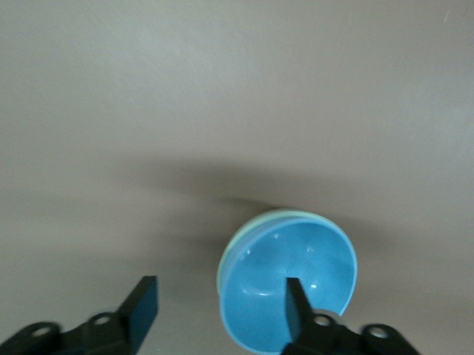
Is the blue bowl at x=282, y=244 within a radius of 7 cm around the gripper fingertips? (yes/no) No
